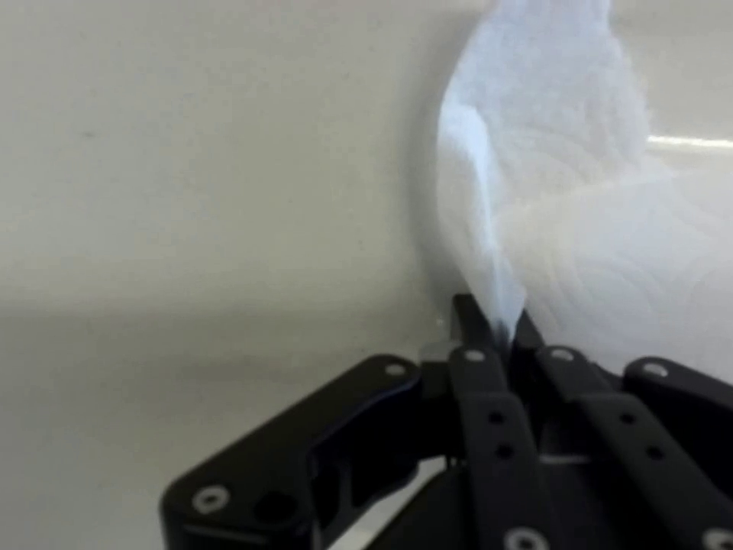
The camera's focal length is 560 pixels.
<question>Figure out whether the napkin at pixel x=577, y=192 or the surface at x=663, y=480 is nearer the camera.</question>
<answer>The surface at x=663, y=480</answer>
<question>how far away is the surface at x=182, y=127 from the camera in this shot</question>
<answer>15.8 cm</answer>
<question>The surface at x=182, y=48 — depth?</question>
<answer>15.0 cm</answer>
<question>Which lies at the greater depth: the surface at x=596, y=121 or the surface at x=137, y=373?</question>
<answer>The surface at x=137, y=373</answer>
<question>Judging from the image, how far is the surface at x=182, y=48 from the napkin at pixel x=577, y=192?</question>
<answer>11.5 cm</answer>
